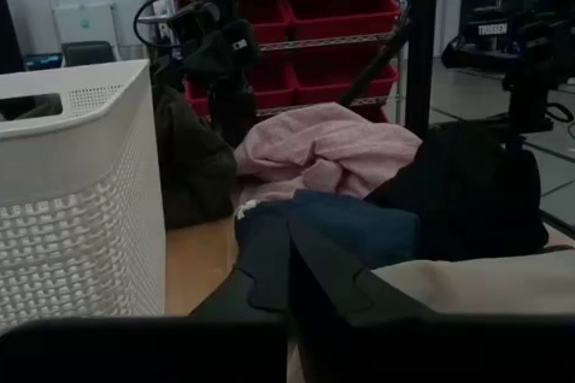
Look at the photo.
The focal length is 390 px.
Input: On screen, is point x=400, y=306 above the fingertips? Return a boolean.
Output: False.
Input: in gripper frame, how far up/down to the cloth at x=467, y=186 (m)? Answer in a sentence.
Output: The up/down offset of the cloth at x=467, y=186 from the tool axis, in gripper coordinates, is 0.084 meters down.
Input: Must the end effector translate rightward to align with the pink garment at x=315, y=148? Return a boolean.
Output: True
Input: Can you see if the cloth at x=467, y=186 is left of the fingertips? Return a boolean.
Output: False
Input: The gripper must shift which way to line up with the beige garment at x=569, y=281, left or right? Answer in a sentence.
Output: Relative to the end effector, the beige garment at x=569, y=281 falls on the right.
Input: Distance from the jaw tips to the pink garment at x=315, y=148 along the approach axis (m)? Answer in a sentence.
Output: The axial distance from the jaws to the pink garment at x=315, y=148 is 0.407 meters.
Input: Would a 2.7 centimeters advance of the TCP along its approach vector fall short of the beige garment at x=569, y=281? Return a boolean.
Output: True
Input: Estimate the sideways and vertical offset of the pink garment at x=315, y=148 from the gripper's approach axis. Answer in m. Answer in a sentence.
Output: In the gripper frame, pointing the fingers straight at the pink garment at x=315, y=148 calls for a shift of 0.066 meters to the right and 0.097 meters down.
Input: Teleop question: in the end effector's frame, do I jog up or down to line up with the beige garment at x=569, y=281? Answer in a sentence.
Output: In the gripper frame, pointing straight at the beige garment at x=569, y=281 requires the gripper to move down.
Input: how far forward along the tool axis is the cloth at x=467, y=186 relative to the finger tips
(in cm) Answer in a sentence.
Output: For the fingertips to be even with the cloth at x=467, y=186, the arm must advance 24.4 centimeters.
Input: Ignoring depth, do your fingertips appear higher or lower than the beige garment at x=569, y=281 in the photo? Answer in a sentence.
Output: In the photo, the fingertips appear higher than the beige garment at x=569, y=281.
